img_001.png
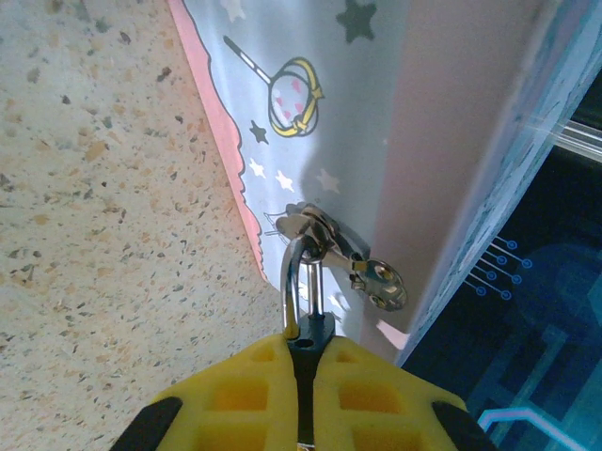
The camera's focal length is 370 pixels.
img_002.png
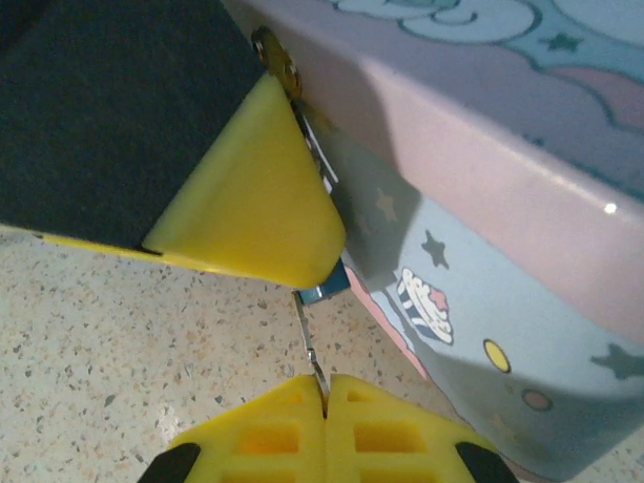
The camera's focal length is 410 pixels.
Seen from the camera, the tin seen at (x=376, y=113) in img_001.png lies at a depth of six centimetres.
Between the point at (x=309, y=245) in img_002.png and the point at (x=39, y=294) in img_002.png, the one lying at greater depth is the point at (x=39, y=294) in img_002.png.
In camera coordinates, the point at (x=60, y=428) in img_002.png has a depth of sixteen centimetres.
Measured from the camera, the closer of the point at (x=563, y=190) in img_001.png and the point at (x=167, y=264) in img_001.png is the point at (x=167, y=264) in img_001.png.
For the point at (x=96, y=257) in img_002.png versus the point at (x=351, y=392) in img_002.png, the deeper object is the point at (x=96, y=257) in img_002.png.
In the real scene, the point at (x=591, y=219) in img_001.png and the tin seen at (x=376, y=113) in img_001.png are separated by eighty-three centimetres, point to point.
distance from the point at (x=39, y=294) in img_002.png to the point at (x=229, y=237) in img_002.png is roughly nineteen centimetres
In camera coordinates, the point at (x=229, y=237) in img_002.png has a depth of seven centimetres.
